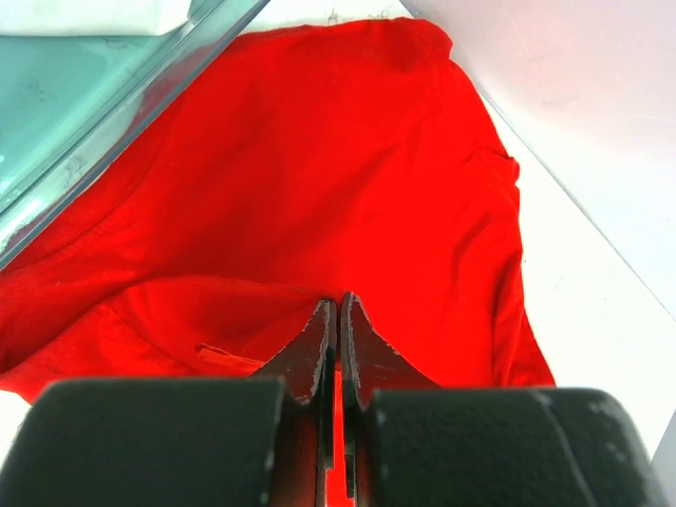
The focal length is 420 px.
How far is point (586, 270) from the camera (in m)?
0.504
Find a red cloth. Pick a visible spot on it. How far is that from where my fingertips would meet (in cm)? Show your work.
Where the fingertips would meet: at (339, 307), depth ≈ 14.9 cm
Red cloth: at (317, 180), depth ≈ 31.0 cm
Ahead = object depth − fingertip depth = 31.0 − 14.9 = 16.1 cm
Right of the fingertips ≈ -1.8 cm
Down from the fingertips ≈ -7.5 cm
Straight-line distance = √(ahead² + right² + down²) = √(16.1² + (-1.8)² + (-7.5)²) = 17.9 cm
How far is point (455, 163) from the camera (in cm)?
35.8
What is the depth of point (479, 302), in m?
0.412
